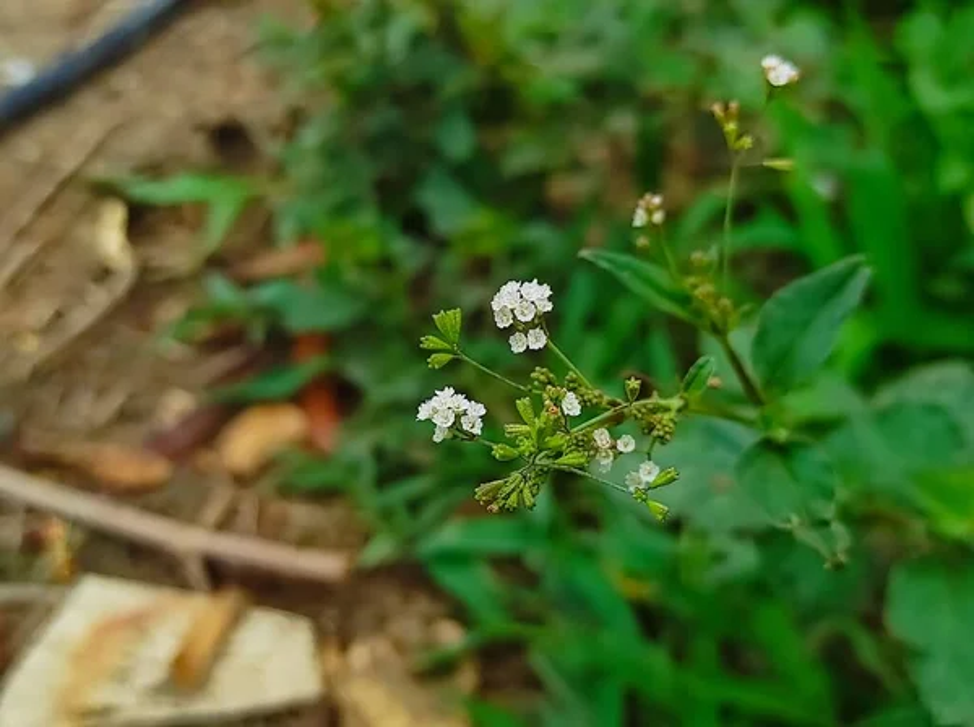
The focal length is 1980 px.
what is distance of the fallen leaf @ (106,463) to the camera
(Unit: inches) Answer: 22.4 inches
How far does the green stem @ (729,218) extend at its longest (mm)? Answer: 27 millimeters
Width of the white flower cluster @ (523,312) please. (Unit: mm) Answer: 11 millimeters
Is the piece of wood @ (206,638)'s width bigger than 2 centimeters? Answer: no
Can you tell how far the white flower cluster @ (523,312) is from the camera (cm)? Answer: 35.4 centimeters
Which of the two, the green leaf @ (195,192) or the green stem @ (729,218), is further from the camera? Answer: the green leaf
